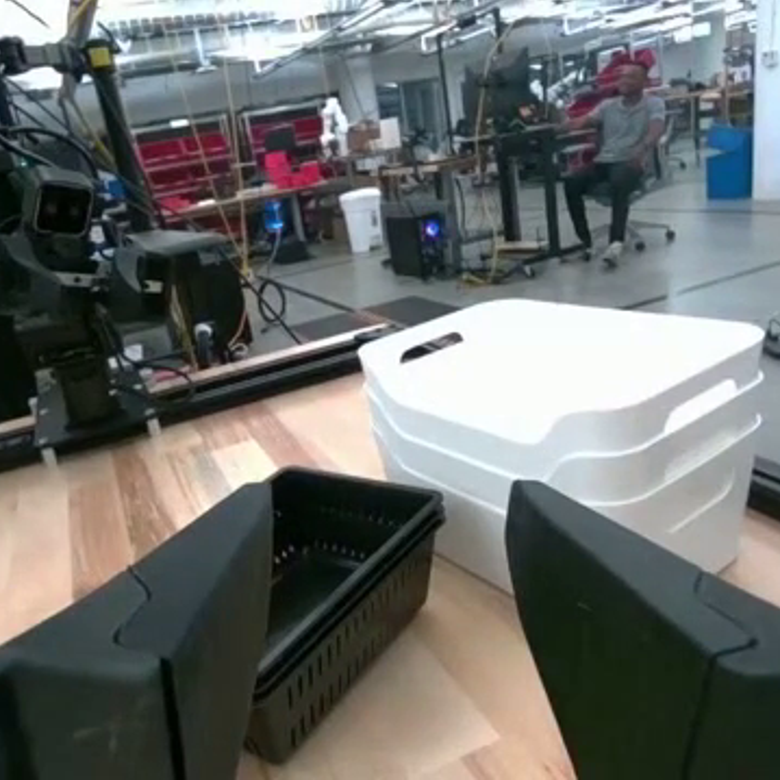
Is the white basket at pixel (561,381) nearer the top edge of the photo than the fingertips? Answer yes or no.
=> yes
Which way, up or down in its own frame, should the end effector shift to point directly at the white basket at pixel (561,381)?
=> down
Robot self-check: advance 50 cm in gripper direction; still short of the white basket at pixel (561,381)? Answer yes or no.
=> no
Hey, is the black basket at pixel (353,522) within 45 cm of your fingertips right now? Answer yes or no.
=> yes
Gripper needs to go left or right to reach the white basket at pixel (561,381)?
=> right
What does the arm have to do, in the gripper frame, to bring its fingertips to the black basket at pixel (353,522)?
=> 0.6 cm to the right, then 16.7 cm down, then 27.4 cm forward
